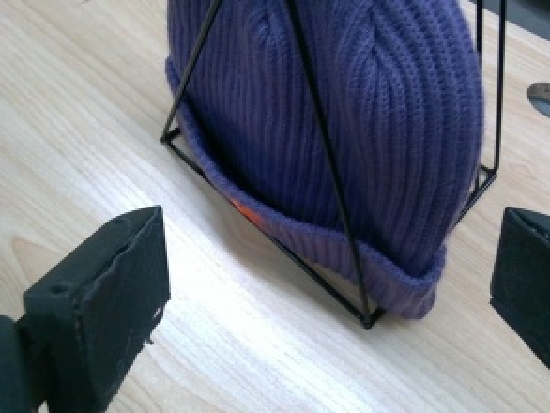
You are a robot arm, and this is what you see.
distance camera the beanie at pixel (340, 96)
Measure in cm. Just the number.
=> 17
